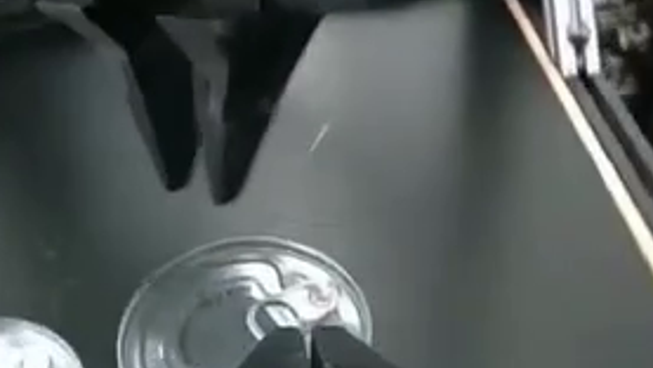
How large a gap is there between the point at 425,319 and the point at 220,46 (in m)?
0.136

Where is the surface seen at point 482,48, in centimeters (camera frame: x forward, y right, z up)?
(42.8, 8.2, 7.2)

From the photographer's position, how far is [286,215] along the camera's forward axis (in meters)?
0.339

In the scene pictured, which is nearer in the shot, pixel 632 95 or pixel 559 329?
pixel 559 329

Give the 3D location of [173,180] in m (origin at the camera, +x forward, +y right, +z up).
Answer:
(0.270, -0.055, 0.001)

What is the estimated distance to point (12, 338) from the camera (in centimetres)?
25.4

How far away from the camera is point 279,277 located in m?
0.274

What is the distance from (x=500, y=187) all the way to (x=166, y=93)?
0.529 feet

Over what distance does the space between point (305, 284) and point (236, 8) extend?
105 millimetres

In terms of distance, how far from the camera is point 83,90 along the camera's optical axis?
41.9 cm

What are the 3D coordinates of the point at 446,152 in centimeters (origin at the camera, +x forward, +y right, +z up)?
(36.7, 5.5, 1.4)

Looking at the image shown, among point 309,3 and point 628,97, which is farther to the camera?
point 628,97

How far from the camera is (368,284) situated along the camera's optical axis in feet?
1.013

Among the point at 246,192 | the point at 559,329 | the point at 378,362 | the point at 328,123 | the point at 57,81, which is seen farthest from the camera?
the point at 57,81

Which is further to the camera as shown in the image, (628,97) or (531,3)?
(628,97)

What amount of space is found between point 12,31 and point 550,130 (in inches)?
12.72

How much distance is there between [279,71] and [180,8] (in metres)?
0.041

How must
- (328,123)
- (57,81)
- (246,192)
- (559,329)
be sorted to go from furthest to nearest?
(57,81)
(328,123)
(246,192)
(559,329)

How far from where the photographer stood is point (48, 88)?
1.387ft

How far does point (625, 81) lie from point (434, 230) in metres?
0.277

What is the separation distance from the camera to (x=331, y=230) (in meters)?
0.332

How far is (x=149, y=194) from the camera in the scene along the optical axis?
354 millimetres

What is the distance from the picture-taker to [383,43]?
43.5 centimetres
